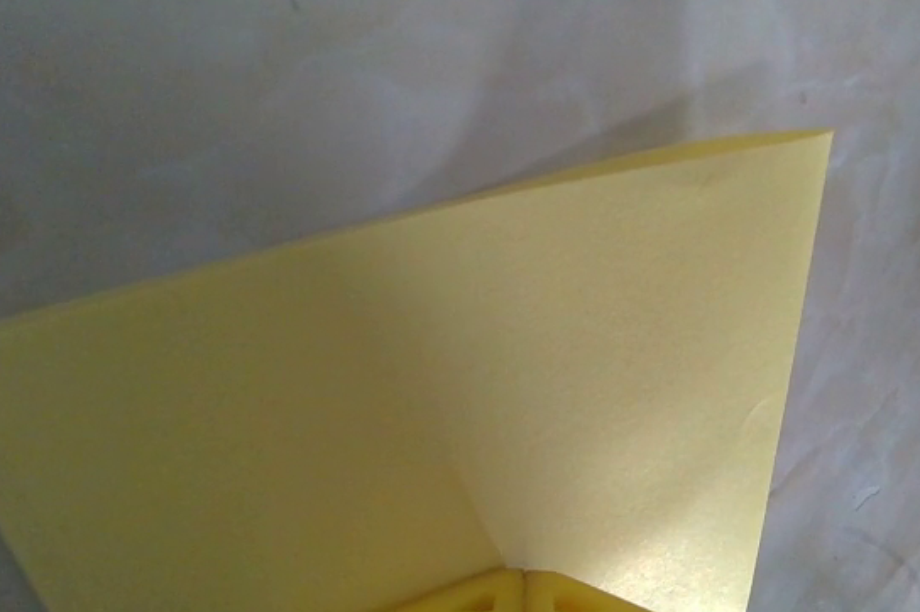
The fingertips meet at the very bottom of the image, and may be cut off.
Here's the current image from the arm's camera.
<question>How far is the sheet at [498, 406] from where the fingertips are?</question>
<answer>about 3 cm</answer>
